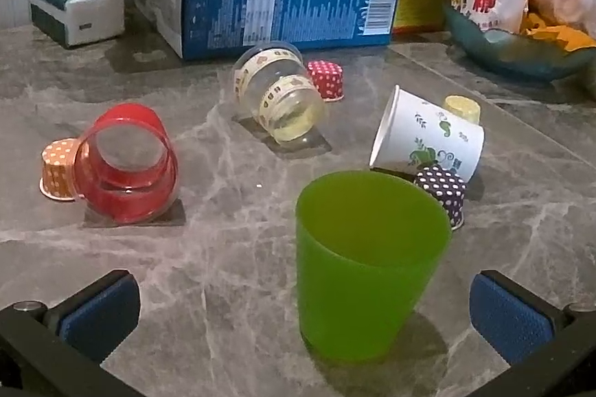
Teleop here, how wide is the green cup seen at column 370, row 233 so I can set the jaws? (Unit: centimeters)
6 cm
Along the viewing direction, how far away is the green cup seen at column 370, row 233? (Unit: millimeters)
274 mm
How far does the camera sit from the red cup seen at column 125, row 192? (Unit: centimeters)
34 cm
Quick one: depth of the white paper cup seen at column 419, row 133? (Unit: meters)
0.39 m
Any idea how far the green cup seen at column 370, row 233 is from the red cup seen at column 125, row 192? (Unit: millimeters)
174 mm
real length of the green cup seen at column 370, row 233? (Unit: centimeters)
10 cm
